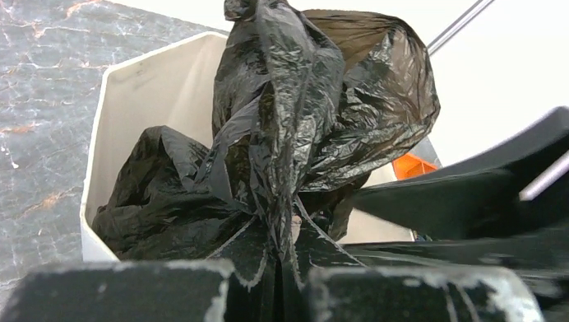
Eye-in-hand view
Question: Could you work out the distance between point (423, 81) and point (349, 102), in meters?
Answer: 0.039

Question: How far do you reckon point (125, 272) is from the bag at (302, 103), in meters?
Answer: 0.086

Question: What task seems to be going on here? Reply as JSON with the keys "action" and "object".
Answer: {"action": "handling a bag in a bin", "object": "black plastic bag"}

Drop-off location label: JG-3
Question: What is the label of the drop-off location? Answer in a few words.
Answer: JG-3

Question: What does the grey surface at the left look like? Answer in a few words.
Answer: Grey, veined like marble

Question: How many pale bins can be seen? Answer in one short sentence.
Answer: There is one pale bin.

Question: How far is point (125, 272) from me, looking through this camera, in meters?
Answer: 0.034

